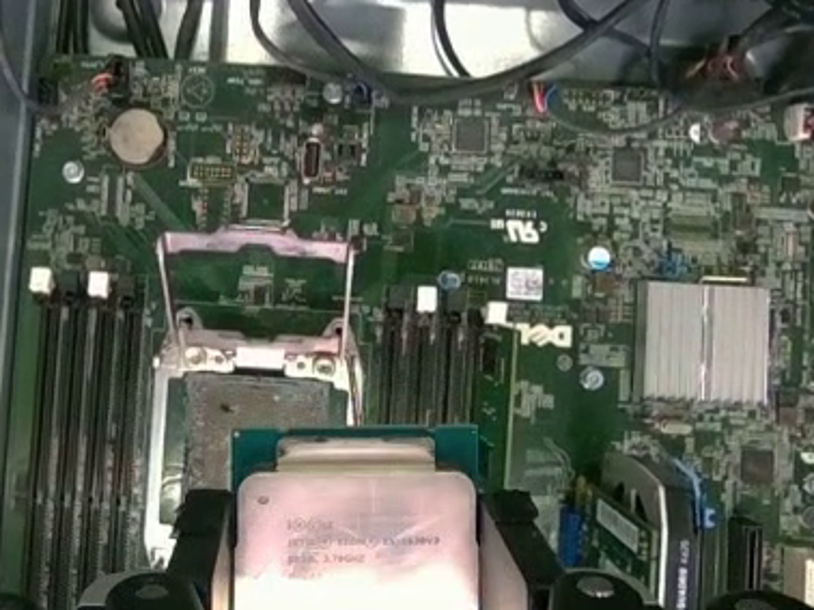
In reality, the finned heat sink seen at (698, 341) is 4.6 cm wide.
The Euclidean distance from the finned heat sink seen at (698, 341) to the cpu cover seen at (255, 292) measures 15.8 cm.
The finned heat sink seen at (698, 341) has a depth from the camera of 30.0 cm.
